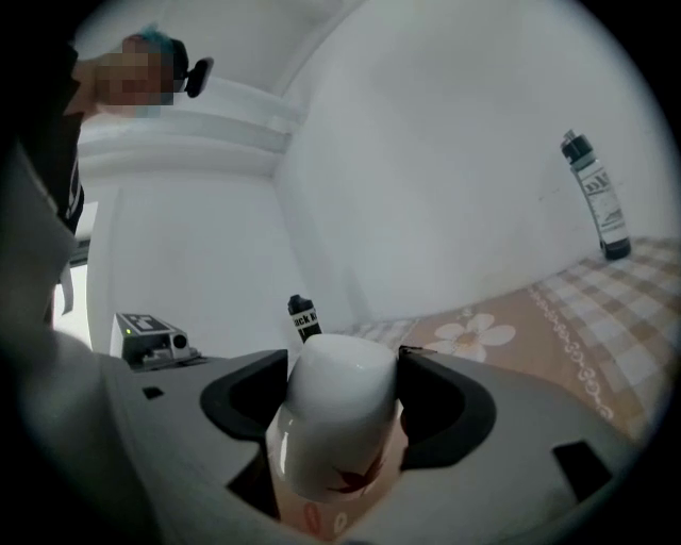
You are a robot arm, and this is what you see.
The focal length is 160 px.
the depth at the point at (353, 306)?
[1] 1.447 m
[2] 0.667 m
[2] 0.667 m
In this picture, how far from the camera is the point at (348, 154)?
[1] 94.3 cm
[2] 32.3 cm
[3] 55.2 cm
[3] 55.2 cm
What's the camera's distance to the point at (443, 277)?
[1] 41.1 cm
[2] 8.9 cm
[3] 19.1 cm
[1] 41.1 cm
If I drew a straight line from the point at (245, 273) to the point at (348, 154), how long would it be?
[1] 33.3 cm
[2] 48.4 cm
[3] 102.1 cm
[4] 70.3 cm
[4] 70.3 cm
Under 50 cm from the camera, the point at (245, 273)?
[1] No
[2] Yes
[1] No
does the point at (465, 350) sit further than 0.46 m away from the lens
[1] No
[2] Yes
[1] No
